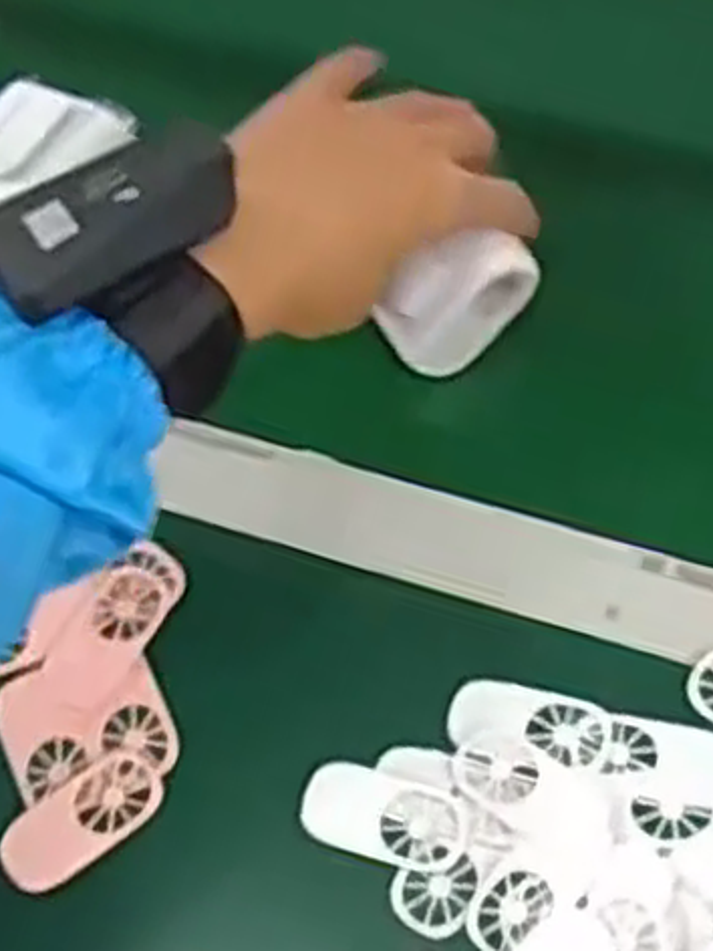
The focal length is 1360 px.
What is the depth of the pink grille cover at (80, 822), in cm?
48.1
